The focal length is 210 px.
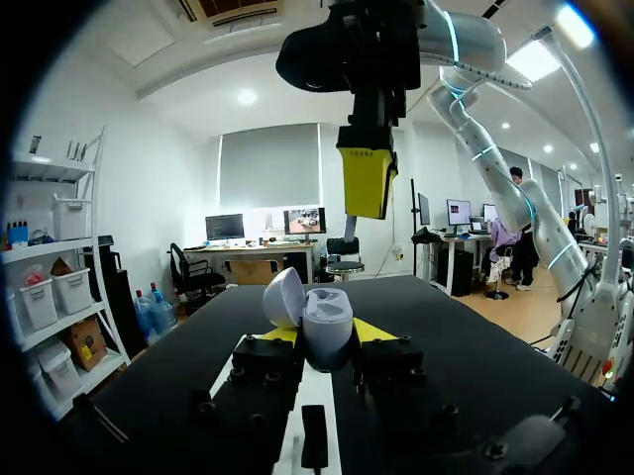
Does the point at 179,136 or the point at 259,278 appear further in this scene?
the point at 179,136

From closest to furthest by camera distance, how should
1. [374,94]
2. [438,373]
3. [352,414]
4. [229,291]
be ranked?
1. [374,94]
2. [352,414]
3. [438,373]
4. [229,291]

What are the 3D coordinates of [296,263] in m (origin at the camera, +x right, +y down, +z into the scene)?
(-0.332, 0.244, 2.279)

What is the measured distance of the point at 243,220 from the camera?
2.637 meters

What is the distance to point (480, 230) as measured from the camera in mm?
2299

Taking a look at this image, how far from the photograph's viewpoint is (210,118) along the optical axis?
215.0 cm

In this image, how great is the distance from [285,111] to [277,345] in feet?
9.750

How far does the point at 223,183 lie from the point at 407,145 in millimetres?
2886

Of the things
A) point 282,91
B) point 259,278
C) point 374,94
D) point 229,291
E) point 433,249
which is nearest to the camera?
point 374,94

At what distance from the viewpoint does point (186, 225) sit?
93.76 inches

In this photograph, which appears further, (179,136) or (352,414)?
(179,136)

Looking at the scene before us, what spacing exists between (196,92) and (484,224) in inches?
159.06

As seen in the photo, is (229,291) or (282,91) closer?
(229,291)

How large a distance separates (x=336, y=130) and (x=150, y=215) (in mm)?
2733

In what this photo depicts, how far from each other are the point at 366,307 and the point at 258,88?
2.451 meters

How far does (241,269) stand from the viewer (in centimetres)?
154.6

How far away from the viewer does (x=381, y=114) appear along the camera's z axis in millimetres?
92

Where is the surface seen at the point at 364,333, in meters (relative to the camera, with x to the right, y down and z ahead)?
(0.018, 0.044, 0.092)

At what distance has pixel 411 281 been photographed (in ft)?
2.126

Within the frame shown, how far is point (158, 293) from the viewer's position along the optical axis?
132.0cm

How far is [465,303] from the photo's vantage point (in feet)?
6.028

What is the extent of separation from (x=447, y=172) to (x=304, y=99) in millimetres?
2326

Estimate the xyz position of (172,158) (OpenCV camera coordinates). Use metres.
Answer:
(-1.995, -1.074, 2.005)
